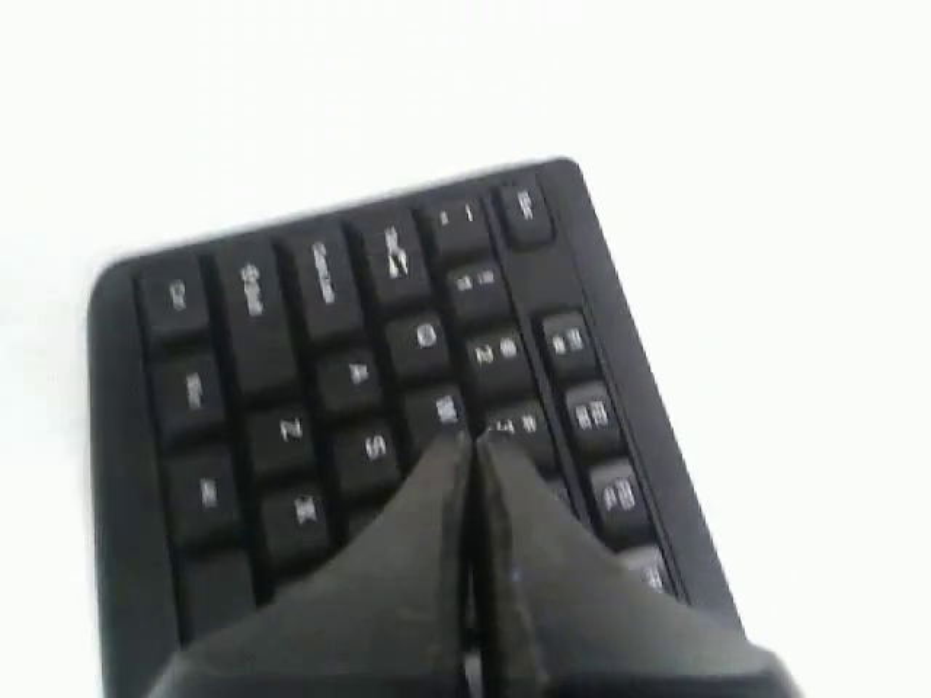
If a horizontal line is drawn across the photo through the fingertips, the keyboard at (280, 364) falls above it.
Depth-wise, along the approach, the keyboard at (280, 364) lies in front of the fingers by 6.3 cm.
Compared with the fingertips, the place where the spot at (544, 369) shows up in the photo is higher.
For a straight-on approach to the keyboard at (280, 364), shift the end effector 4.7 cm to the left and 0.1 cm up.
